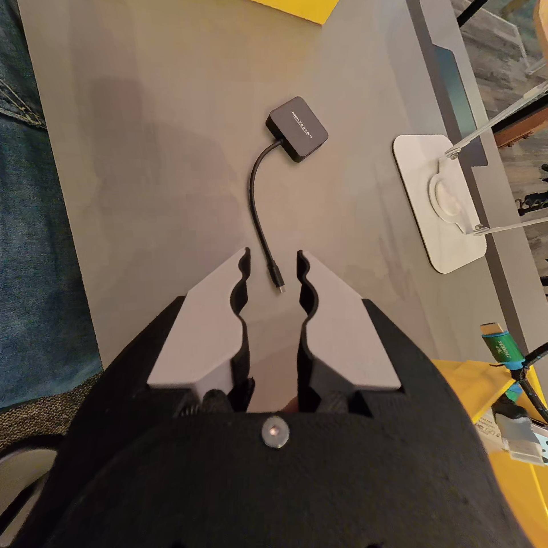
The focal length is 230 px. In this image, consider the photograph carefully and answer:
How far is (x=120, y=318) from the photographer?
0.597 feet

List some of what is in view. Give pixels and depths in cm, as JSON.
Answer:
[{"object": "green-collared HDMI plug", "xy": [499, 345], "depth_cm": 20.7}, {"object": "counter", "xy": [148, 148], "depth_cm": 21.0}, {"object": "switch", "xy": [297, 128], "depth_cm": 26.8}]

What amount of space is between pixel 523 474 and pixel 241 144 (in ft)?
1.550

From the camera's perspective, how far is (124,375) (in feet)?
0.212

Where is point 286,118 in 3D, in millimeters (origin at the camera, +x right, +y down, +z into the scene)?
(15, -177, 263)

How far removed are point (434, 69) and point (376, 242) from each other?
1.349 ft

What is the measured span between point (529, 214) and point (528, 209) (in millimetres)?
1046

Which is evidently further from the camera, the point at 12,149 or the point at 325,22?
the point at 325,22

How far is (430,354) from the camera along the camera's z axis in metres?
0.319

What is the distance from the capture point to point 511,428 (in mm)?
167

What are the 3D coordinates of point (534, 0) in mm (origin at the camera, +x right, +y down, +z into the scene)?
(3452, -3626, 3044)

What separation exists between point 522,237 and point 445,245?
10.96 inches

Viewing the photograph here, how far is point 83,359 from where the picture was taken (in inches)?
8.63

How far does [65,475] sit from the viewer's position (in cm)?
4.6

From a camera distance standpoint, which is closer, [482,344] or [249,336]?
[249,336]

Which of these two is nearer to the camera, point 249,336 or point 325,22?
point 249,336

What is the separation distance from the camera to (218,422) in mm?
51

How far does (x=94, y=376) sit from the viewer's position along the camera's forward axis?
2.339ft
